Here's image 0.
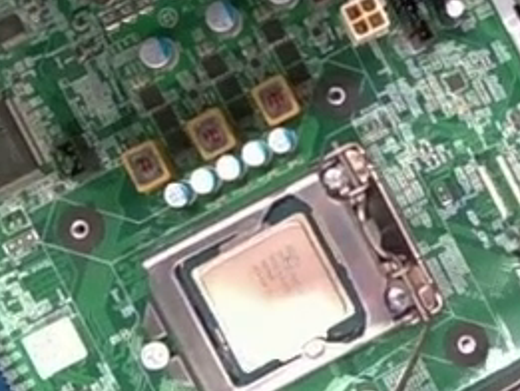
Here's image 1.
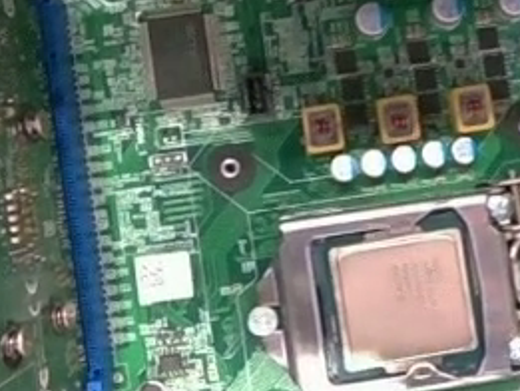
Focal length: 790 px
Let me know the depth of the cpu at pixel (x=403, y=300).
About 0.190 meters

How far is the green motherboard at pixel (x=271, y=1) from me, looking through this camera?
About 0.196 meters

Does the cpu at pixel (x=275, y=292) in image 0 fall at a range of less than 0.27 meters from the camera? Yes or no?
Yes

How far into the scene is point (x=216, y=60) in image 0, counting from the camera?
About 0.212 meters

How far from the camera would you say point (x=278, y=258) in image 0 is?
About 0.207 meters

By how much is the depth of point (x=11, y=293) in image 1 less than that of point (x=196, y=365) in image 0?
0.057 meters

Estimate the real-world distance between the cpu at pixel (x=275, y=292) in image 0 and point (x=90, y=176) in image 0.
About 0.057 meters

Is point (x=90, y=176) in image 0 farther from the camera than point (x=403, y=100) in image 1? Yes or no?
Yes

